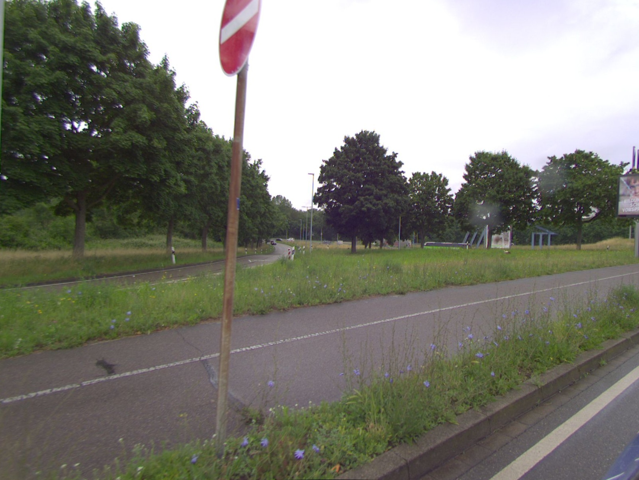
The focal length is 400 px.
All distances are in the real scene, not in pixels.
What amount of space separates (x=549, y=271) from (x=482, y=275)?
404 cm

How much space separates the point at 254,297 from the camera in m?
7.48

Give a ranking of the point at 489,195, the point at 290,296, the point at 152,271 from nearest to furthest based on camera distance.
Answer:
the point at 290,296, the point at 152,271, the point at 489,195

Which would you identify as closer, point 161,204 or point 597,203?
point 161,204

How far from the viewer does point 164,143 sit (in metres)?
18.8

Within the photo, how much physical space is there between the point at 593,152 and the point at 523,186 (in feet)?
29.7

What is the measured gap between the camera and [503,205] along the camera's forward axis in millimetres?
50779

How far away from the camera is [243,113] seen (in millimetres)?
2323

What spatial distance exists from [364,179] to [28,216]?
45.1 metres

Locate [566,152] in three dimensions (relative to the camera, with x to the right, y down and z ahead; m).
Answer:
(32.26, -10.94, 50.45)

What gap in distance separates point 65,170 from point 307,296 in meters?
15.5

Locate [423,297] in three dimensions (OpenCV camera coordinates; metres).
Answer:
(2.16, 1.16, 8.20)

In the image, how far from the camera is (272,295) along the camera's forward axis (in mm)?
7598

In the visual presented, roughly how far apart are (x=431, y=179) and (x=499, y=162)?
10460mm

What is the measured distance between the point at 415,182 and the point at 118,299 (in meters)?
58.0

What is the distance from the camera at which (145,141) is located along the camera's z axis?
17935 millimetres

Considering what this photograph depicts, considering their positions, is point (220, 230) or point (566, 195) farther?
point (220, 230)

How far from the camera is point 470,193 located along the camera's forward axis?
53.0m

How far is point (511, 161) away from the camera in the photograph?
5289 cm

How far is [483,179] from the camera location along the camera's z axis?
53.4 m

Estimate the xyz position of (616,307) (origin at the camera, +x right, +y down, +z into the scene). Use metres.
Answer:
(4.85, 1.06, 6.32)

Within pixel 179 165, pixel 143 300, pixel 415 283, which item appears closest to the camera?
pixel 143 300

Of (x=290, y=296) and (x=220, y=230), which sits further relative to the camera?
(x=220, y=230)
